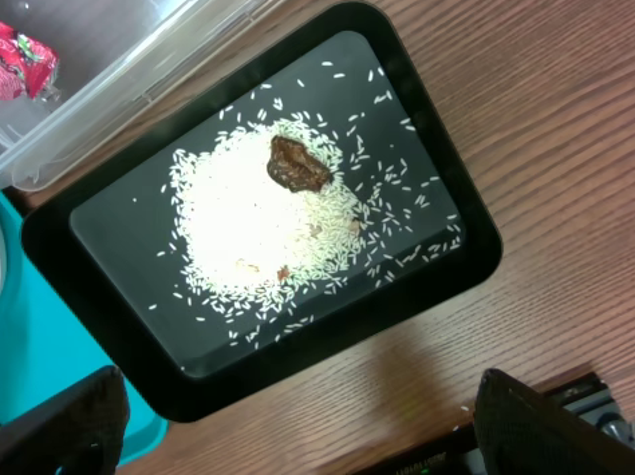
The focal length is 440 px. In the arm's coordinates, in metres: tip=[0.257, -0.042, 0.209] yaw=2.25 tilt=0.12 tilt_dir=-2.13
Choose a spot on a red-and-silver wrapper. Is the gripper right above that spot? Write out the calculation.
Red-and-silver wrapper: at (15, 60)
Where the gripper would land: (312, 189)
Gap right in the image ≈ -0.166 m
Gap up in the image ≈ 0.079 m
Image right, in the arm's axes = (cos(yaw), sin(yaw)) = (cos(2.25), sin(2.25)) = (-0.628, 0.778)
Image up, in the arm's axes = (-sin(yaw), cos(yaw)) = (-0.778, -0.628)
Move = gap right × image right + gap up × image up = -0.166 × (-0.628, 0.778) + 0.079 × (-0.778, -0.628) = (0.043, -0.179) m
New position = tip + move = (0.257, -0.042) + (0.043, -0.179) = (0.300, -0.221) m
Distance to move = √(0.043² + (-0.179)²) = 0.184 m
Lined up (within 0.02 m)? 0.184 ≥ 0.02, so no
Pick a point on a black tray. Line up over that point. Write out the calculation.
Black tray: at (95, 234)
Where the gripper would land: (312, 189)
Gap right in the image ≈ -0.162 m
Gap up in the image ≈ -0.039 m
Image right, in the arm's axes = (cos(yaw), sin(yaw)) = (cos(2.25), sin(2.25)) = (-0.628, 0.778)
Image up, in the arm's axes = (-sin(yaw), cos(yaw)) = (-0.778, -0.628)
Move = gap right × image right + gap up × image up = -0.162 × (-0.628, 0.778) + (-0.039) × (-0.778, -0.628) = (0.132, -0.102) m
New position = tip + move = (0.257, -0.042) + (0.132, -0.102) = (0.389, -0.144) m
Distance to move = √(0.132² + (-0.102)²) = 0.167 m
Lined up already (within 0.02 m)? 0.167 ≥ 0.02, so no
